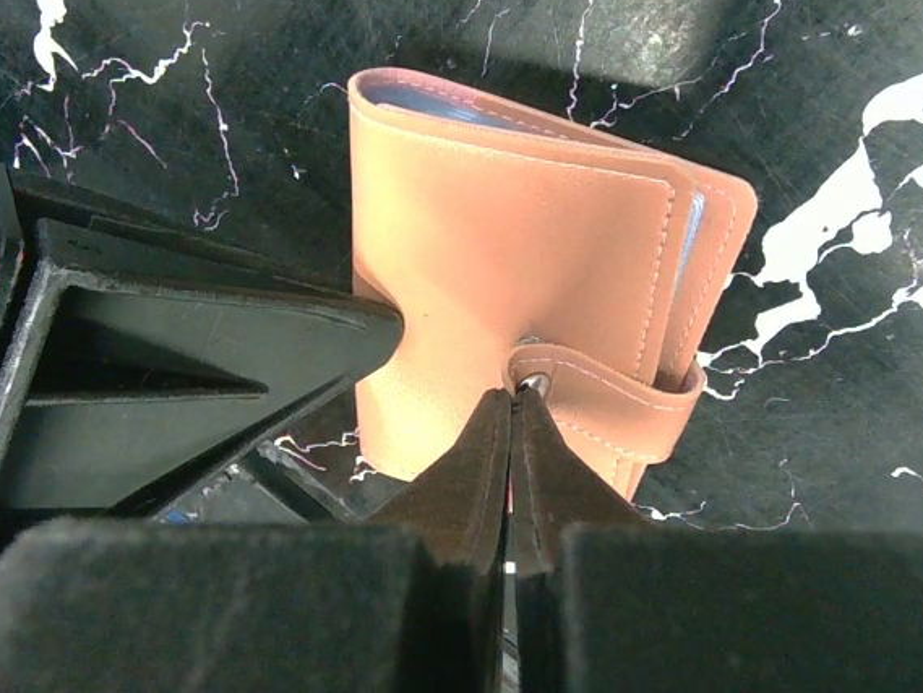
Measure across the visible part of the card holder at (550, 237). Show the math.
Physical size ≈ 7.9 cm
Edge pixels: (354, 258), (694, 360)
Size in pixels = √((694 - 354)² + (360 - 258)²) = 355 px
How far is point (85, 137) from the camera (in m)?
0.191
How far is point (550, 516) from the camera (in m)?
0.080
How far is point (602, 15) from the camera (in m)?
0.124
